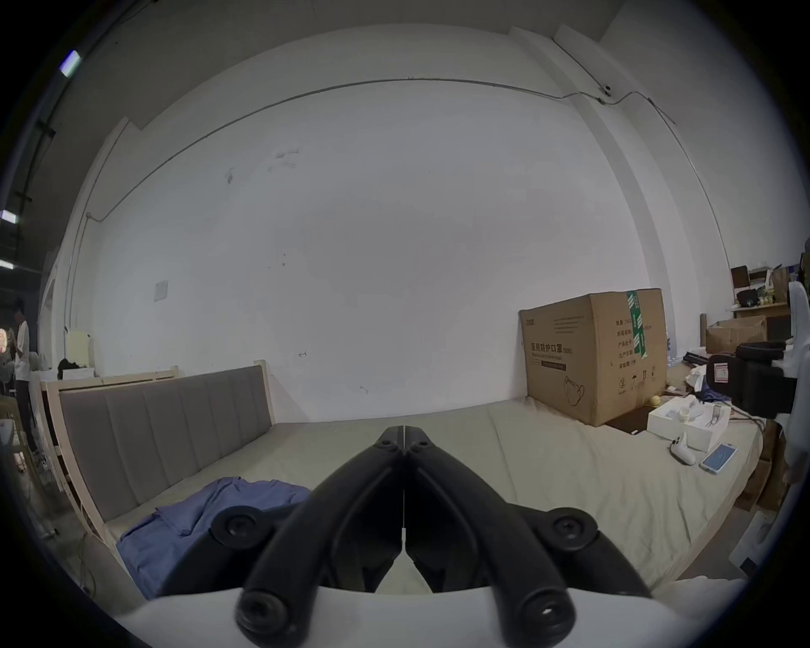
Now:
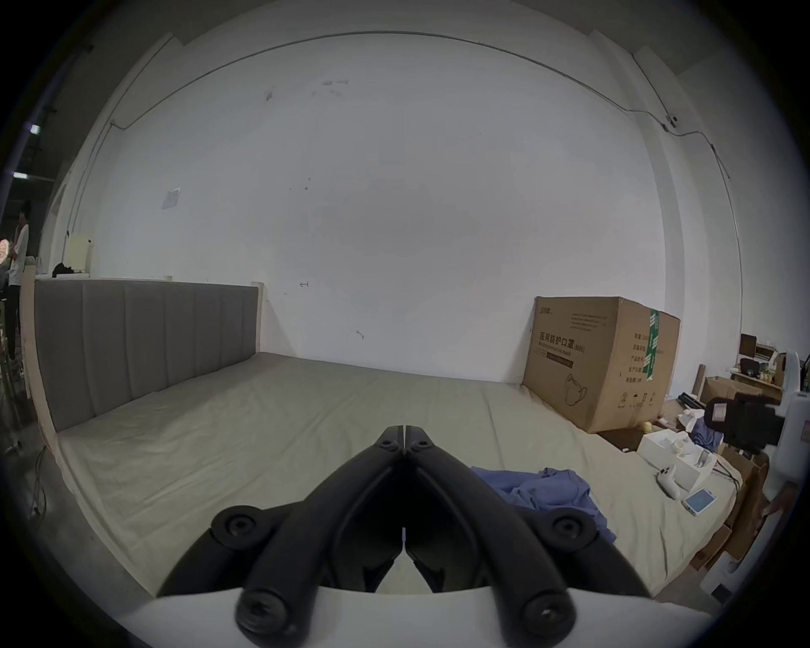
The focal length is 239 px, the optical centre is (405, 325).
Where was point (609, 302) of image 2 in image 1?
[582, 301]
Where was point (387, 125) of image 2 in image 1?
[343, 187]
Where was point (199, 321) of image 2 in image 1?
[215, 407]
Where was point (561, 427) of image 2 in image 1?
[568, 428]
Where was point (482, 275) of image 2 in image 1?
[462, 306]
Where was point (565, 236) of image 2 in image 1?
[532, 245]
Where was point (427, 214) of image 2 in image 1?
[398, 263]
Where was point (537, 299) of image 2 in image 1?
[520, 313]
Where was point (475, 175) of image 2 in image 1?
[433, 213]
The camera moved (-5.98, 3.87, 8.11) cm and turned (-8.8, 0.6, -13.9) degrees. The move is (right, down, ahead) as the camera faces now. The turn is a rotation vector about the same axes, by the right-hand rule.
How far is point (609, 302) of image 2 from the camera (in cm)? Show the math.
Match in image 1: (582, 301)
Lens distortion: too large to triangulate
Depth by eye: about 64.9 cm
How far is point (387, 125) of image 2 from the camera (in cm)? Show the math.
Match in image 1: (343, 187)
Lens distortion: too large to triangulate
Depth by eye: about 110.2 cm
